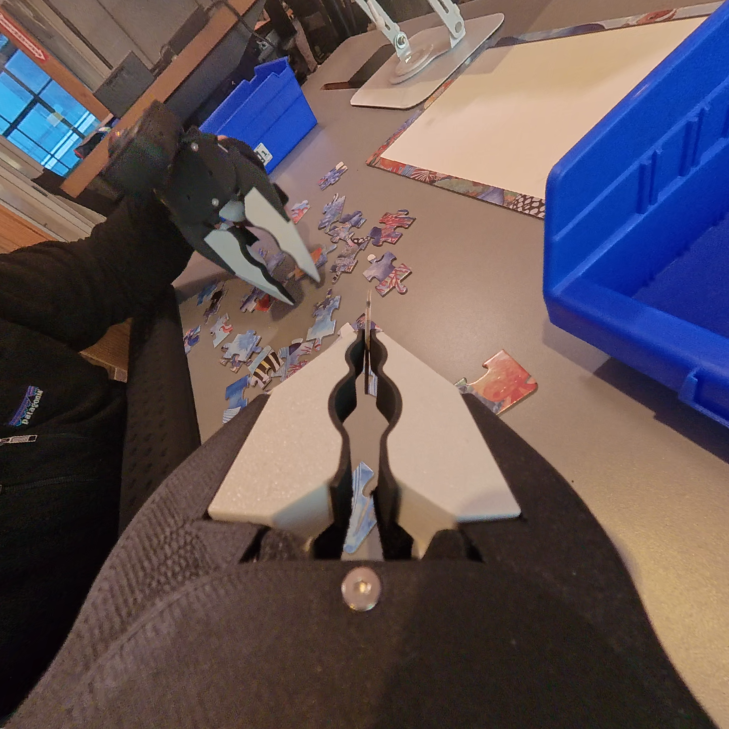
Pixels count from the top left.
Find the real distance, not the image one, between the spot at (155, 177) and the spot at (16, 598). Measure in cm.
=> 34.5
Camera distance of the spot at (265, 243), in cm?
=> 48.8
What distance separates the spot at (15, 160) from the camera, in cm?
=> 403.0
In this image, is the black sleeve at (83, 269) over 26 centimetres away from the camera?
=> yes
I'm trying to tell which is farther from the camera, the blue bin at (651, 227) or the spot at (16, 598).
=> spot at (16, 598)
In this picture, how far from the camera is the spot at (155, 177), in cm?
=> 21.7
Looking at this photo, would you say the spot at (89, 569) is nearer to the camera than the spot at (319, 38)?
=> yes
